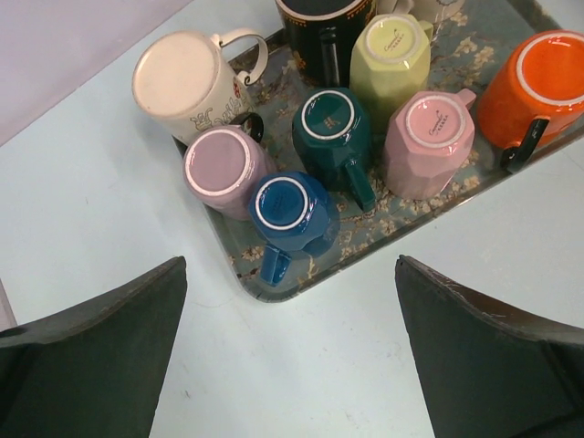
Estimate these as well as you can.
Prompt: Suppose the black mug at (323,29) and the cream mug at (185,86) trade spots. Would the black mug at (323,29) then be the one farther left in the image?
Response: Yes.

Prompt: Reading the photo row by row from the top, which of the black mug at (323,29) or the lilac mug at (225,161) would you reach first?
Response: The black mug.

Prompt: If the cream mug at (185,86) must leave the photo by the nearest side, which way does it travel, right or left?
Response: Left.

